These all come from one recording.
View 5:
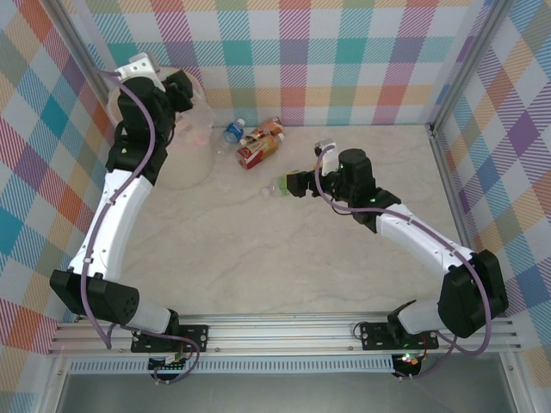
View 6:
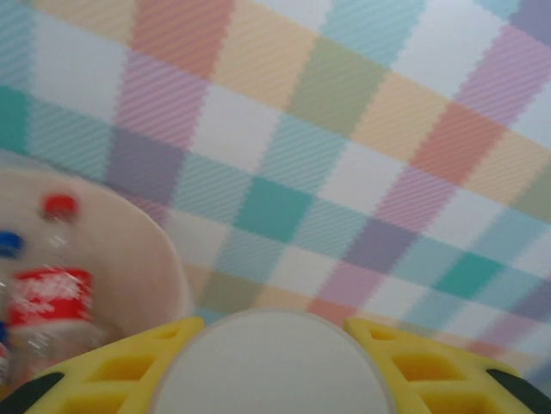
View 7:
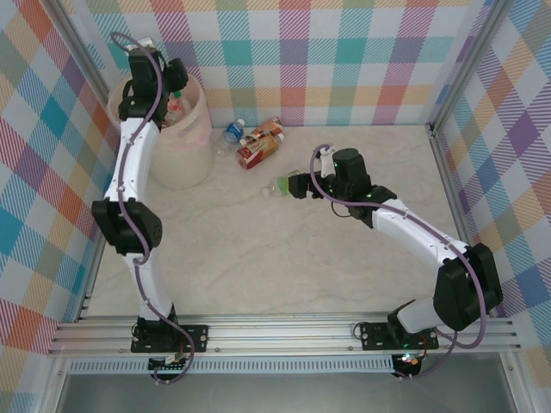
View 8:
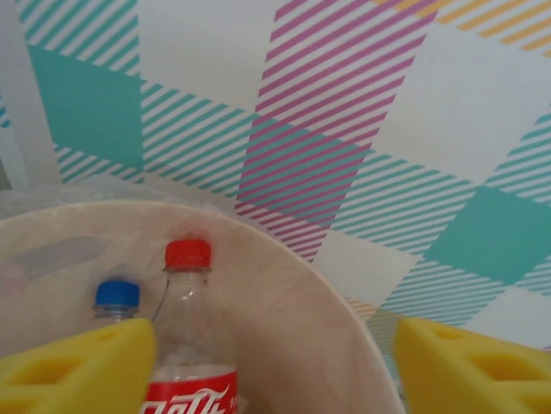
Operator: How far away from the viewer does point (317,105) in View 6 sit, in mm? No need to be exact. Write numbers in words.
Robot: three hundred eighty-six millimetres
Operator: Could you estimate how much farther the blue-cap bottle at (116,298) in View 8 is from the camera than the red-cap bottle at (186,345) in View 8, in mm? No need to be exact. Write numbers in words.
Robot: forty millimetres
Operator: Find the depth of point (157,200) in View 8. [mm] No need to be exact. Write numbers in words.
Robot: two hundred sixteen millimetres
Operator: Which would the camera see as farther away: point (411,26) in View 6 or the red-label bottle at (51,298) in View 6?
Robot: point (411,26) in View 6
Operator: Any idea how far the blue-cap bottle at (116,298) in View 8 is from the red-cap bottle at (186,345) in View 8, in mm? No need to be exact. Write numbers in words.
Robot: seventy-five millimetres
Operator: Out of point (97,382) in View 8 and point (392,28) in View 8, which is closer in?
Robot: point (97,382) in View 8
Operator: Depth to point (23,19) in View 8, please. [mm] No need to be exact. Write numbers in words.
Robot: two hundred thirty-four millimetres
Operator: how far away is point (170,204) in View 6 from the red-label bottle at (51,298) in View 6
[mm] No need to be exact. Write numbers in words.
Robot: one hundred ninety-one millimetres
